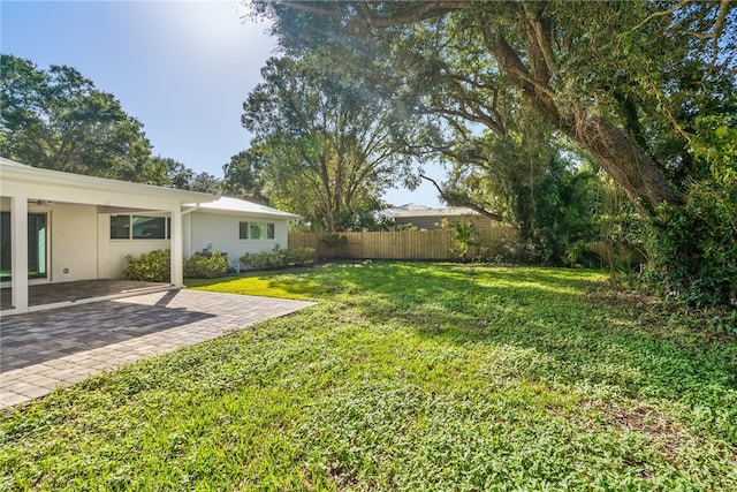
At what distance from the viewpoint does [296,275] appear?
12.5m

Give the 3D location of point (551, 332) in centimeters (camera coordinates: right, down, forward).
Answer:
(272, 129, 524)

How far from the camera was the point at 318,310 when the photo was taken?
688 cm

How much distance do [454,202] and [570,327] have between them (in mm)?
11923

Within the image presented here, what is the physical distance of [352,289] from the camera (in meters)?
9.45

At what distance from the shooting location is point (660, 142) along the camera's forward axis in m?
7.55

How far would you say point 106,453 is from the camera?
8.03 feet

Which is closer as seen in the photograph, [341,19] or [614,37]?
[614,37]

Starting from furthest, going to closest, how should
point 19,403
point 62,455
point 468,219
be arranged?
point 468,219 → point 19,403 → point 62,455

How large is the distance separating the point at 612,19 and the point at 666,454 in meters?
6.13

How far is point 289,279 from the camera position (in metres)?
11.5

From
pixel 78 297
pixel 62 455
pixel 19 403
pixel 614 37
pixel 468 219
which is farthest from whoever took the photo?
pixel 468 219

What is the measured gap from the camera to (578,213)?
13359mm

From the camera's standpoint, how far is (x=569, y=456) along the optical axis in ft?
7.77

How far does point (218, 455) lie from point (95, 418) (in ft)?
4.38

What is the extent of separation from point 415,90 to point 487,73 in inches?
178

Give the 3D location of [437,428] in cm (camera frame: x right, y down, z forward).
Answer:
(53, 141, 272)

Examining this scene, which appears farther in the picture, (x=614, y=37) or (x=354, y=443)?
(x=614, y=37)

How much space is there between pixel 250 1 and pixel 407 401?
10.2m

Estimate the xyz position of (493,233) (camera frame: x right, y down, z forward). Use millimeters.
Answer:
(5868, -595, 16531)

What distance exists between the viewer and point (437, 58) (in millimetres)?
9844

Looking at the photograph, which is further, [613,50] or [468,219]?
[468,219]

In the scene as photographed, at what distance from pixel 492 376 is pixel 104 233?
12.0 metres
